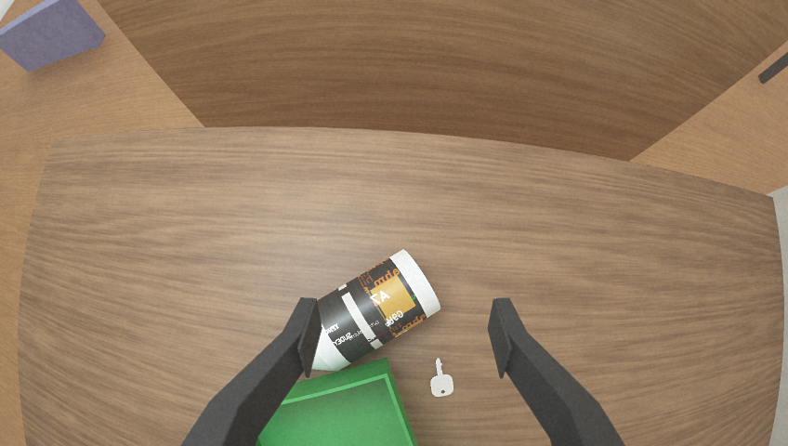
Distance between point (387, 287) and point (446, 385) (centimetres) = 13.1 cm
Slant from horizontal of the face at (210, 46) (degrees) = 90°
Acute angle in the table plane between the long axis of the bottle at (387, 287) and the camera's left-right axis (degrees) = 32°
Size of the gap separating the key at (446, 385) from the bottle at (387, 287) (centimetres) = 5.0 cm
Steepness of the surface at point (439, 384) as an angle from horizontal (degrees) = 0°
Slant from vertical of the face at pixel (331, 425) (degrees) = 90°
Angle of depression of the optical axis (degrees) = 76°
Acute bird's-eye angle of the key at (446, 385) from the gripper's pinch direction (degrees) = 82°
